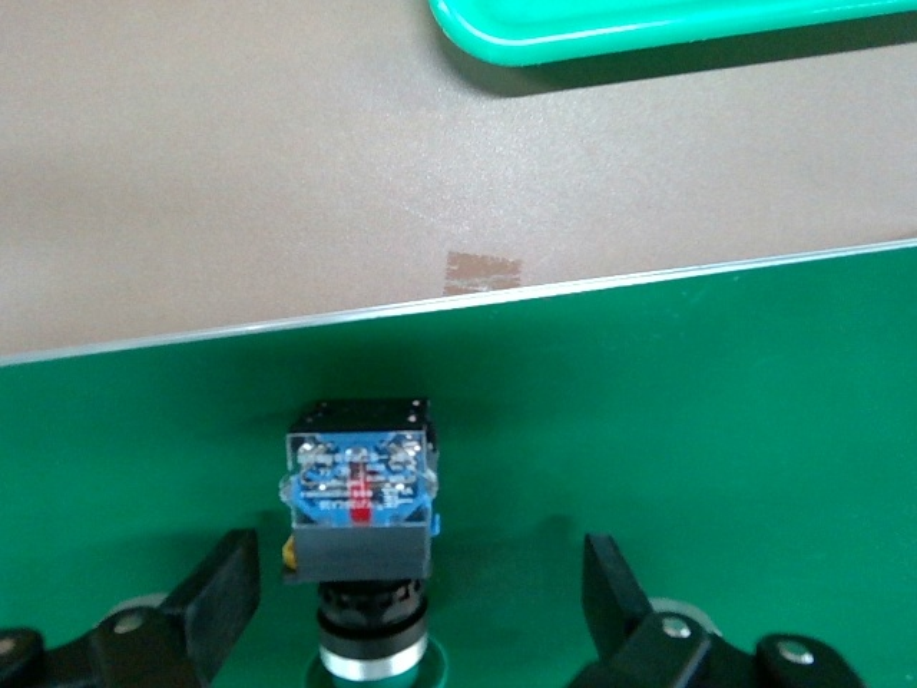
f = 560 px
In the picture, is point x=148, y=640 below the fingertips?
Yes.
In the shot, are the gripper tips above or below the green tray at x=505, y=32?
Below.
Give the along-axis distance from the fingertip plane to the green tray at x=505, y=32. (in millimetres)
42mm.
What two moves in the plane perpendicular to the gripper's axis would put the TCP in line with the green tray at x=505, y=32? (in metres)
Right: 0.026m, up: 0.163m.
